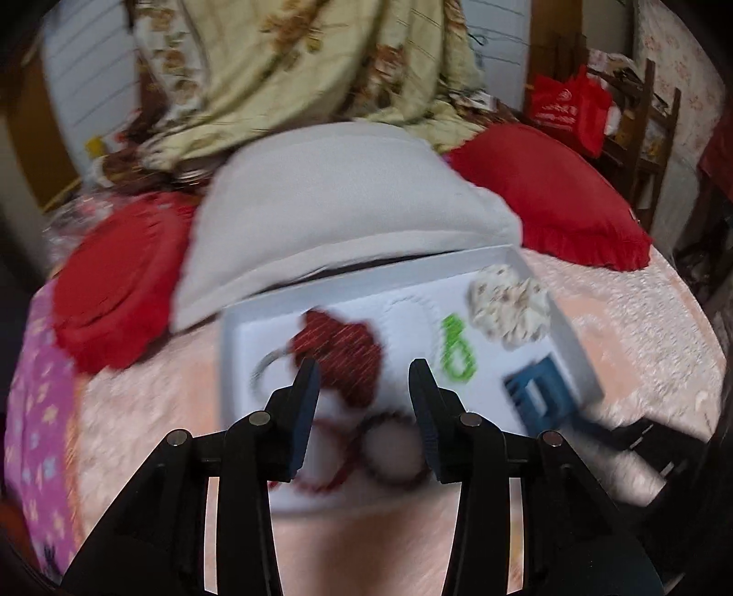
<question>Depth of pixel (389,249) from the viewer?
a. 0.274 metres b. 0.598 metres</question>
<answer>a. 0.274 metres</answer>
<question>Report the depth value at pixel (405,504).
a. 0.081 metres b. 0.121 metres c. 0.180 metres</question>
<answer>c. 0.180 metres</answer>
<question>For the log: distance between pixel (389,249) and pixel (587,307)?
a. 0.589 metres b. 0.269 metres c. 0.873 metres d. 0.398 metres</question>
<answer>b. 0.269 metres</answer>
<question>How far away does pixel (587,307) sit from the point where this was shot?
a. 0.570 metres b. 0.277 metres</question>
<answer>b. 0.277 metres</answer>
